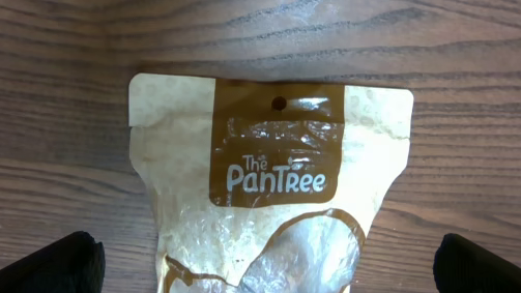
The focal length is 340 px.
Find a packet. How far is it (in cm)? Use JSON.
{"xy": [269, 159], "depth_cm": 17.3}
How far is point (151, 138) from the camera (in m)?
0.17
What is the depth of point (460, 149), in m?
0.22
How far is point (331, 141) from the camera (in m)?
0.18
